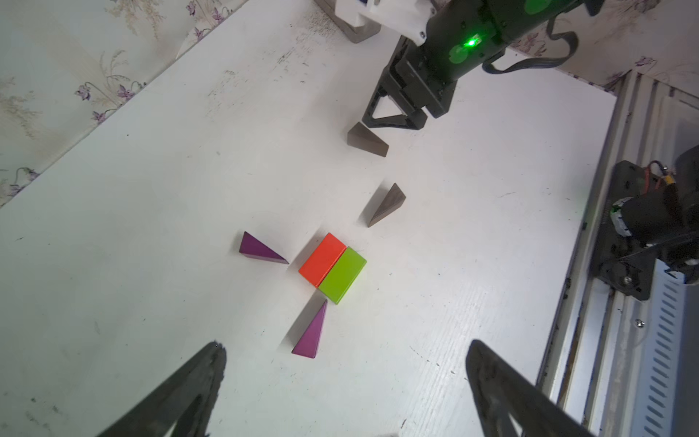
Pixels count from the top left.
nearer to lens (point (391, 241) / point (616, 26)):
Point (391, 241).
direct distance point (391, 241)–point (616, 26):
22 inches.
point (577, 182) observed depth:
15 inches.
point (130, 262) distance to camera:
13 inches.
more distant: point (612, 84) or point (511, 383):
Point (612, 84).
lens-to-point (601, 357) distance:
12 inches.
